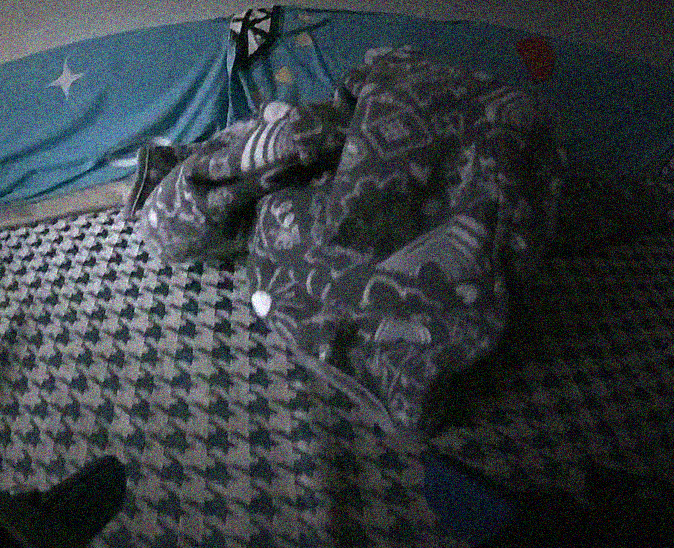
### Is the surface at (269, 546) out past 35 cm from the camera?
Nope.

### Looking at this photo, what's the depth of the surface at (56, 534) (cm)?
6.7 cm.

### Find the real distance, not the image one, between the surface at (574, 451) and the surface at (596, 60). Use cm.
50.9 cm.

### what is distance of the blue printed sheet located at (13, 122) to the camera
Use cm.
43.3 cm.

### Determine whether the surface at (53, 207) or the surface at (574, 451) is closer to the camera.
The surface at (574, 451).

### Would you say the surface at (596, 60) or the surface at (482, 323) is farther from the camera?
The surface at (596, 60).

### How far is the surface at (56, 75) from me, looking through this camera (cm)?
43.2 cm.

